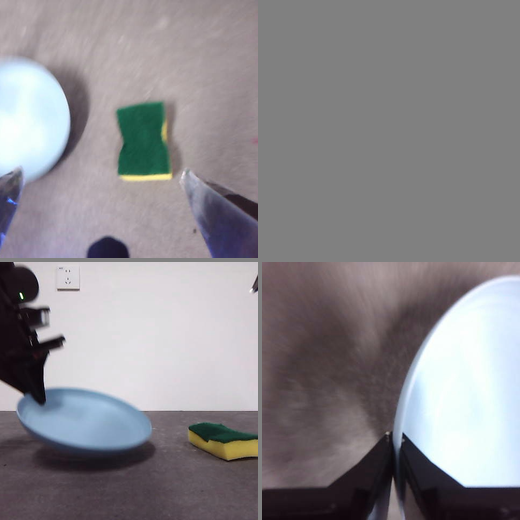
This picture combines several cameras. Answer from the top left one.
Does reaching the sponge @ column 144, row 141 mean moving the hand left or right? Reply in plain English. -> Hmm, right.
Distance, please: fingertips to the plate @ column 13, row 121. [millimeters] Reply in plain English. -> Estimated at 342 mm.
After a 320 mm push forward along its pointing axis, is the end effector still shy of the sponge @ column 144, row 141? (Y/N) -> N.
